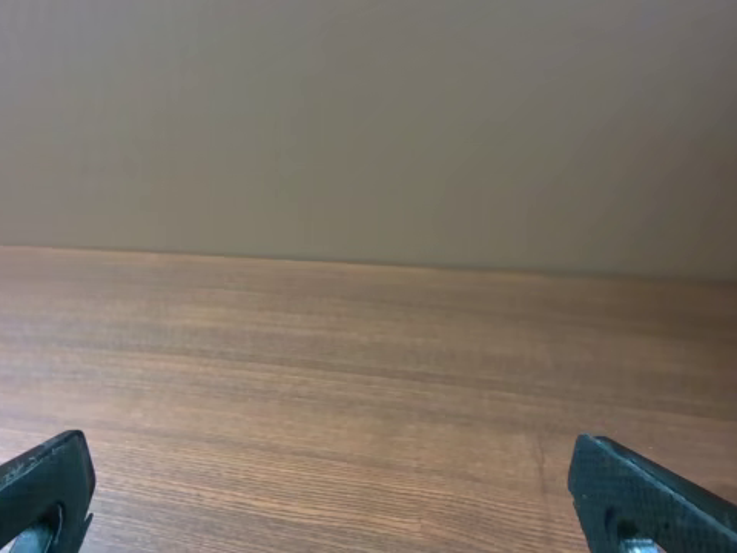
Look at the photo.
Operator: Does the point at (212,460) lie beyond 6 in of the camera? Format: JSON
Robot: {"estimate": true}
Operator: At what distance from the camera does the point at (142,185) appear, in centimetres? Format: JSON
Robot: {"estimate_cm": 62.7}
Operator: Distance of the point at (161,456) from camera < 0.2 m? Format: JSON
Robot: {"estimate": false}
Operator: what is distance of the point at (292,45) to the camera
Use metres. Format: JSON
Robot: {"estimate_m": 0.527}
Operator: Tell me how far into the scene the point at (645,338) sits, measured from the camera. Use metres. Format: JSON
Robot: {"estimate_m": 0.485}
